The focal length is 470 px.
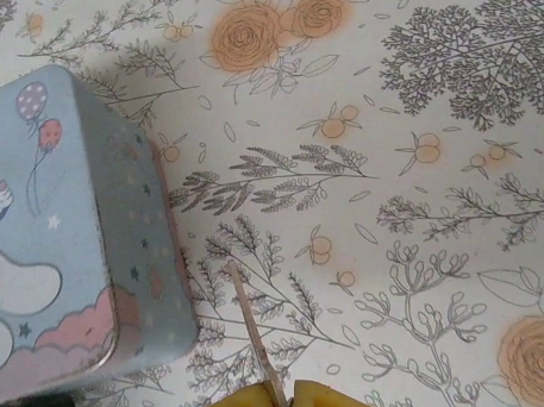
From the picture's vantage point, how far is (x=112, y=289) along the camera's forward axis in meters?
0.165

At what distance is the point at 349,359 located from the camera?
0.206 m

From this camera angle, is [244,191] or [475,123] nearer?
[475,123]

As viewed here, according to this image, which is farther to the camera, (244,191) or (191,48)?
(191,48)

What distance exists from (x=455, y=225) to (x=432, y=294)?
0.108ft

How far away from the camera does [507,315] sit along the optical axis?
0.193m

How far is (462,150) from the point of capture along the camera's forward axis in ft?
0.714

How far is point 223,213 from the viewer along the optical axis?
243mm

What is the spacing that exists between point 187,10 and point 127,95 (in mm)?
62

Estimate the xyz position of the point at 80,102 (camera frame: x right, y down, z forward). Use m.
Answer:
(-0.079, -0.041, 0.194)

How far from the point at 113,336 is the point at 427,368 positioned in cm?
13.1

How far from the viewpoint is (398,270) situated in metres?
0.211

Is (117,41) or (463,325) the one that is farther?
(117,41)

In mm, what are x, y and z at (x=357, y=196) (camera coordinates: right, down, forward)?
(41, -3, 225)

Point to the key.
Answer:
[255,327]

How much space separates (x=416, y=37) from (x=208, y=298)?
168mm

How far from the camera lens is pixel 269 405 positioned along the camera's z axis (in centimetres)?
8.0

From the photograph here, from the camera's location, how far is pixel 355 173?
0.229m
